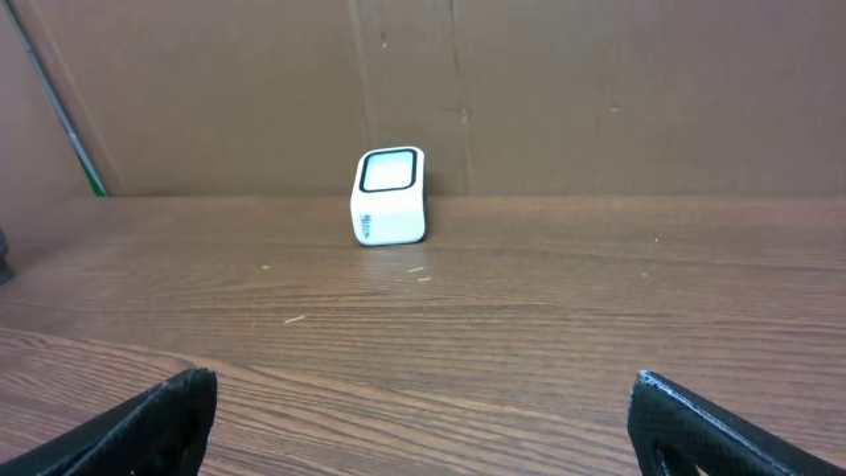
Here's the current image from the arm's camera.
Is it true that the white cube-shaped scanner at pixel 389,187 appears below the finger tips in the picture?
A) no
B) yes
A
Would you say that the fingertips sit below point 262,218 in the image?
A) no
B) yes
B
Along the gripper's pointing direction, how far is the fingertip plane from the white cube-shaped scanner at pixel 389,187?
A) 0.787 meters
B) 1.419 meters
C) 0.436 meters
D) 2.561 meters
C
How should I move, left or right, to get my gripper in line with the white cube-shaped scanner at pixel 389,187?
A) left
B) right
A
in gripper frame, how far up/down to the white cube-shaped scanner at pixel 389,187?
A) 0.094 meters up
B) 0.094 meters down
B
